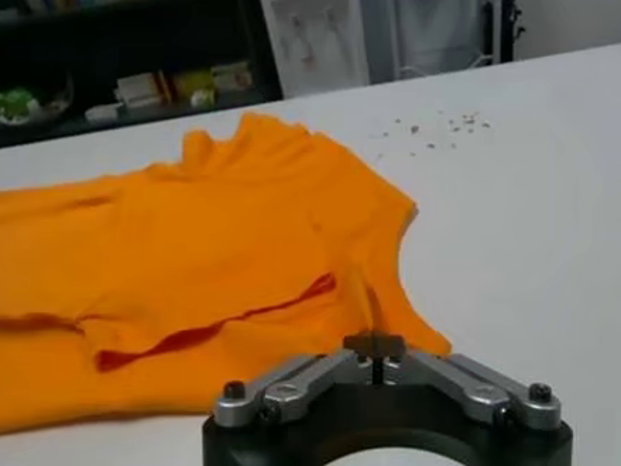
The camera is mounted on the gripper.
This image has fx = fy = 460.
Q: Find the depth of the shirt at pixel 177,253.
A: I'd say 362 millimeters.
Q: Say how far the surface at 281,333 is from the shirt at pixel 177,253.
A: 135 millimeters or so.
Q: How distant is the surface at 562,225 from the surface at 115,332?
A: About 300 millimeters, straight-line.
Q: I need to know which is nearer the camera, the surface at 0,425 or the surface at 115,332.
A: Closer: the surface at 0,425
Q: From the camera, how far is the surface at 562,225?
A: Its depth is about 298 millimeters.
Q: The surface at 133,30: less than 4000 millimeters from camera?
A: yes
